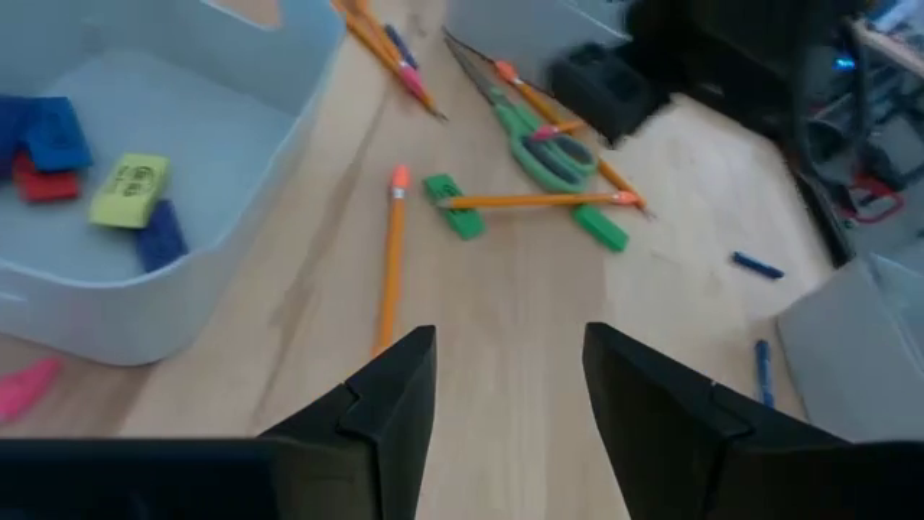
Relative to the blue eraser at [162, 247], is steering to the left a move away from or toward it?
toward
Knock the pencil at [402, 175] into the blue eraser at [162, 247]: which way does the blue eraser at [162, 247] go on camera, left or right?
left
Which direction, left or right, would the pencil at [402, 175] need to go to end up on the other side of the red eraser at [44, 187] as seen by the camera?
left
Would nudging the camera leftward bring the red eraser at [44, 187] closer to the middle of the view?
yes
